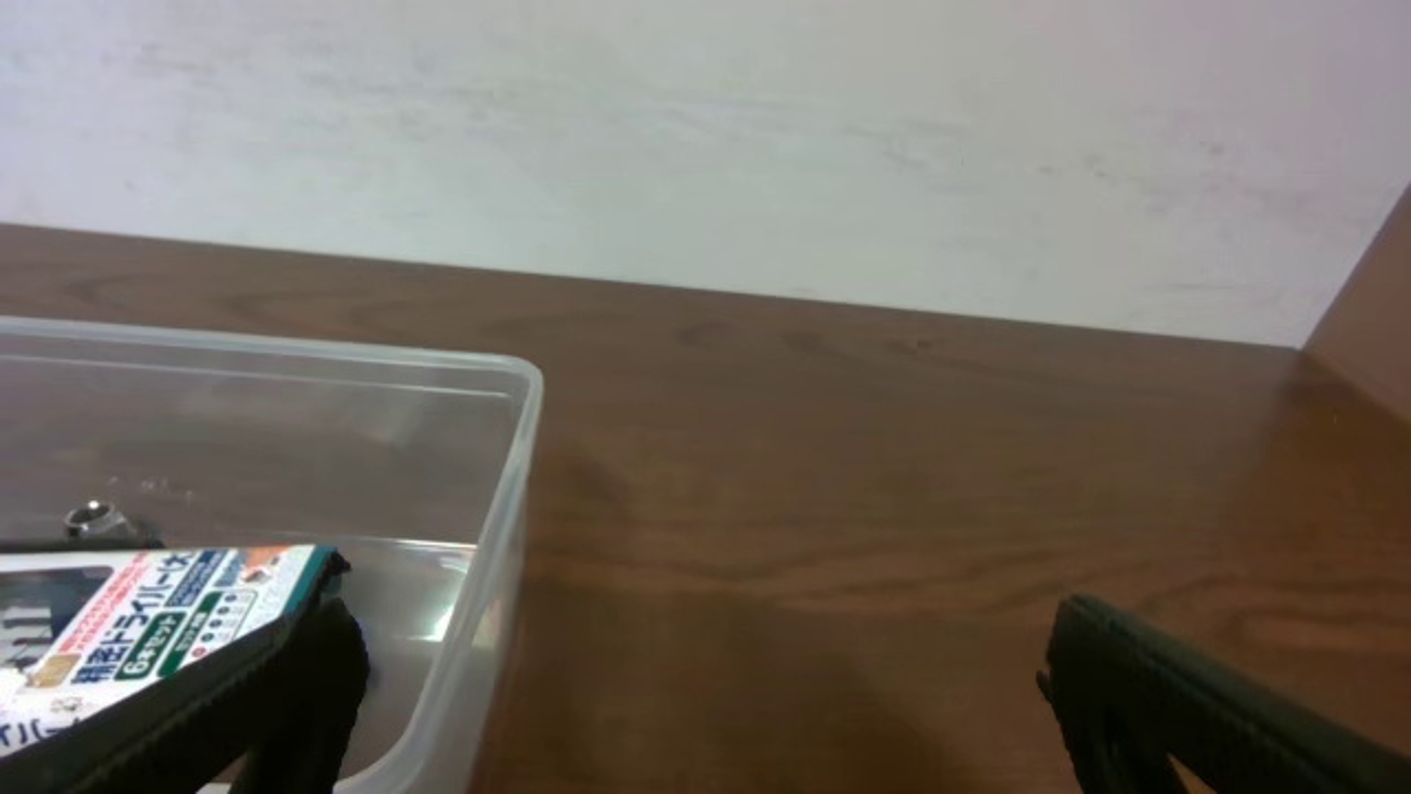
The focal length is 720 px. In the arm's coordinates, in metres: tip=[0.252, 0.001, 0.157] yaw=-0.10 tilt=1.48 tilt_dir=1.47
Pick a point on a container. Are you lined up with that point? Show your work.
Container: at (252, 440)
Going straight down, the gripper lands: below the image
Gap right in the image: about -0.187 m
Gap up in the image: about 0.188 m
Image right, in the arm's axes = (cos(yaw), sin(yaw)) = (cos(-0.10), sin(-0.10)) = (0.995, -0.100)
Image up, in the arm's axes = (-sin(yaw), cos(yaw)) = (0.100, 0.995)
Move = gap right * image right + gap up * image up = -0.187 * (0.995, -0.100) + 0.188 * (0.100, 0.995) = (-0.167, 0.206) m
New position = tip + move = (0.252, 0.001) + (-0.167, 0.206) = (0.085, 0.207) m
Length of the move = sqrt((-0.167)^2 + 0.206^2) = 0.265 m
Lined up (within 0.02 m)? 0.265 >= 0.02, so no
